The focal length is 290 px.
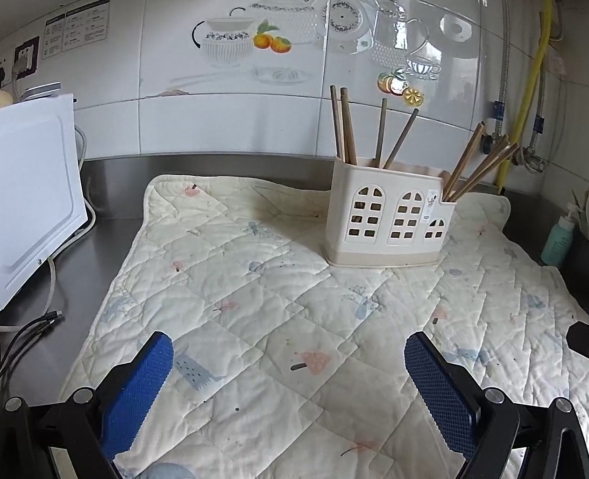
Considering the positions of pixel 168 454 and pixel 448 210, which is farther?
pixel 448 210

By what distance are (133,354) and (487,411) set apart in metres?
0.267

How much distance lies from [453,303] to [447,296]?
14 millimetres

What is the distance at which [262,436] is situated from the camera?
17.4 centimetres

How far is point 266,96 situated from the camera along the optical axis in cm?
45.1

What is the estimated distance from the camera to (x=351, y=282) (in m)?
0.362

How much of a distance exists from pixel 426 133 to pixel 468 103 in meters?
0.130

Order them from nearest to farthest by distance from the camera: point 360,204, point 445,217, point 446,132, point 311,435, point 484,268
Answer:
1. point 311,435
2. point 360,204
3. point 445,217
4. point 484,268
5. point 446,132

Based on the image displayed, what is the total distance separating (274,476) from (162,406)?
0.103 m

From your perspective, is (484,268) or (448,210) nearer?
(448,210)

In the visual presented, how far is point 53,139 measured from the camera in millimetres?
304

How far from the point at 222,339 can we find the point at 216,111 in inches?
14.98

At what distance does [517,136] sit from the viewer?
18.98 inches

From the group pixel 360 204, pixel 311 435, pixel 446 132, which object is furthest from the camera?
pixel 446 132

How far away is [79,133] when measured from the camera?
0.423 meters

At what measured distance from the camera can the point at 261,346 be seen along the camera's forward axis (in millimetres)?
255

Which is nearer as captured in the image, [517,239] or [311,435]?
[311,435]

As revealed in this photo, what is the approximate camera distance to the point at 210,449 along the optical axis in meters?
0.159

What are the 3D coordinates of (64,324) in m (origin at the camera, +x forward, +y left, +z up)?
(0.246, 0.269, -0.095)

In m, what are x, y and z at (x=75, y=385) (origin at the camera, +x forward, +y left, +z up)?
(0.172, 0.191, -0.125)

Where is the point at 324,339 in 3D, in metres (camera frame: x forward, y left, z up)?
(0.270, -0.030, -0.098)

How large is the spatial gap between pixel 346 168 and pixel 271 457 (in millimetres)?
307

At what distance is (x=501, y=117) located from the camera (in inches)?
17.76
